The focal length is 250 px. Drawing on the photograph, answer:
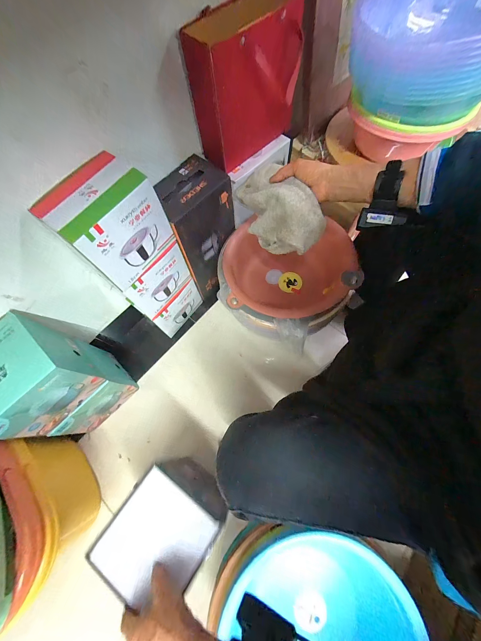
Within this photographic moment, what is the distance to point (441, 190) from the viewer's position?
1.100 feet

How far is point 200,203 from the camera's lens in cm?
57.3

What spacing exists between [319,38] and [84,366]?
2.900 feet

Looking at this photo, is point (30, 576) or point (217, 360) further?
point (217, 360)

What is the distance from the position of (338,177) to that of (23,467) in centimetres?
79.7

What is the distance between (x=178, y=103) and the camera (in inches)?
20.26

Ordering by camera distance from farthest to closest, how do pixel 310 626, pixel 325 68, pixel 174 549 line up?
pixel 325 68 > pixel 310 626 > pixel 174 549

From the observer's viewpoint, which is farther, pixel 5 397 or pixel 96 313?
pixel 96 313

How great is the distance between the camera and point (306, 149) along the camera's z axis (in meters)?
0.71

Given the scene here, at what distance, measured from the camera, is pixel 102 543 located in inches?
15.72

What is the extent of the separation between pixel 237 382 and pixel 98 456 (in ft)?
1.46

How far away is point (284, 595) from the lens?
50.1cm

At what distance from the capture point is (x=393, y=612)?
1.399ft

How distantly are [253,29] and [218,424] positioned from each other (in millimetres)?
855

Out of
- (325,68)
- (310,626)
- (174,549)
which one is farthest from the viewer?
(325,68)

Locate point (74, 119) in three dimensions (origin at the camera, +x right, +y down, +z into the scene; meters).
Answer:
(-0.267, -0.322, 0.394)

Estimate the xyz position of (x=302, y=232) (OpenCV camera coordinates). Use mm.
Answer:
(108, -154, 431)

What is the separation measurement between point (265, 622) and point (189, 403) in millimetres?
505

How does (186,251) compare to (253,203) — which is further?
(186,251)

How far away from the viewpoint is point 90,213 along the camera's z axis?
0.39 metres

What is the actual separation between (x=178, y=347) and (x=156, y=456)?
31.4 cm

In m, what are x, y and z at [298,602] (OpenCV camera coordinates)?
(0.118, 0.571, 0.498)

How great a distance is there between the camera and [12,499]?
0.44m
